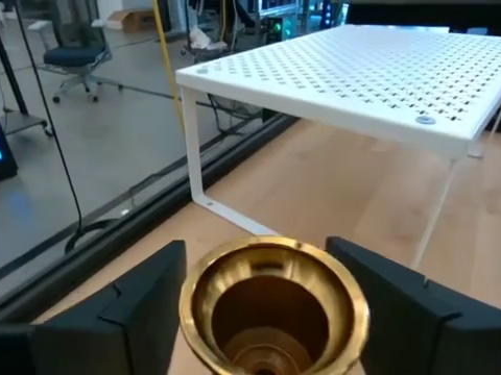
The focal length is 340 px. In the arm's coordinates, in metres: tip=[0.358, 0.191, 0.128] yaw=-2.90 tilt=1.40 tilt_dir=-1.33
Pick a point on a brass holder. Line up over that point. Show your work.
Brass holder: pixel (276, 314)
Where the gripper would land: below the image
Error right in the image ≈ 0.005 m
Error up in the image ≈ -0.023 m, after correcting for the viewing angle (in raw pixels, the point is above the landing spot)
Image right, in the arm's axes = (cos(yaw), sin(yaw)) = (cos(-2.90), sin(-2.90)) = (-0.971, -0.239)
Image up, in the arm's axes = (-sin(yaw), cos(yaw)) = (0.239, -0.971)
Move = error right × image right + error up × image up = 0.005 × (-0.971, -0.239) + (-0.023) × (0.239, -0.971) = (-0.010, 0.021) m
Goal = tip + move = (0.358, 0.191) + (-0.010, 0.021) = (0.348, 0.212) m
Length of the move = √((-0.010)² + 0.021²) = 0.023 m
Lined up before the move (within 0.02 m)? 0.023 ≥ 0.02, so no
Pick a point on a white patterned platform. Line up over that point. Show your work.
White patterned platform: pixel (408, 86)
Where the gripper would land: below the image
Error right in the image ≈ 0.117 m
Error up in the image ≈ 0.148 m
Image right, in the arm's axes = (cos(yaw), sin(yaw)) = (cos(-2.90), sin(-2.90)) = (-0.971, -0.239)
Image up, in the arm's axes = (-sin(yaw), cos(yaw)) = (0.239, -0.971)
Move = error right × image right + error up × image up = 0.117 × (-0.971, -0.239) + 0.148 × (0.239, -0.971) = (-0.078, -0.172) m
Goal = tip + move = (0.358, 0.191) + (-0.078, -0.172) = (0.280, 0.019) m
Length of the move = √((-0.078)² + (-0.172)²) = 0.189 m
Lined up before the move (within 0.02 m)? 0.189 ≥ 0.02, so no
